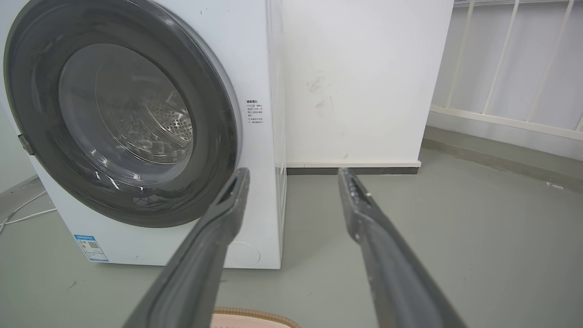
> between point (329, 241) and point (383, 67) which is further from camera
Answer in a sentence.
That would be point (383, 67).
> What's the camera's distance to point (437, 92)? Answer in a sentence.
The camera is 1458mm from point (437, 92).
> Distance of point (531, 178) from the lens? Tell me briefly.
Approximately 1063mm.
> Which is farther out, point (466, 186) or point (120, 30)? Answer in a sentence.
That would be point (466, 186).
> Has point (77, 68) got more than 1000mm of space between it and the camera? True or false?
False
> What is the Euclidean distance between point (531, 178) and point (329, 241)? Tell me briefly.
Around 1090mm.
